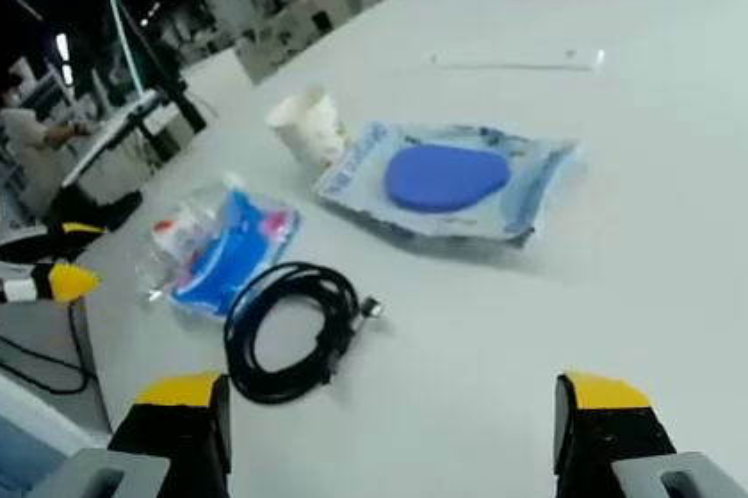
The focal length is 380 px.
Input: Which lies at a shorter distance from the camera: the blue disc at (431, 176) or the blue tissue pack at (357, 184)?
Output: The nearer one is the blue disc.
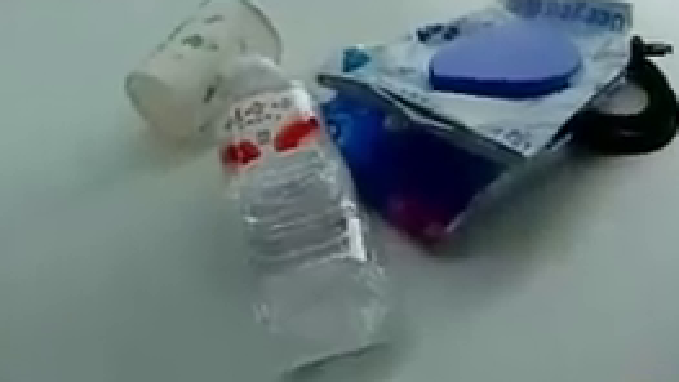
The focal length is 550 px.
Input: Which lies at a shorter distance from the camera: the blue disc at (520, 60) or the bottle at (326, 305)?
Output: The nearer one is the bottle.
